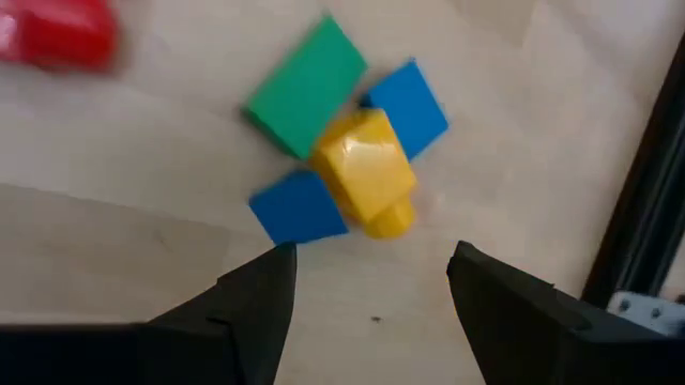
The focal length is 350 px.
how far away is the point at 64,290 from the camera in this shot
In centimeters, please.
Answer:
13.7 cm
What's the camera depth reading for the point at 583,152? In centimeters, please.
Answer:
25.6 cm
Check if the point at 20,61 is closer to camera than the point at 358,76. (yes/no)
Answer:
Yes
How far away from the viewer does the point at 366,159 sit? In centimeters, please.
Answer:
14.7 cm
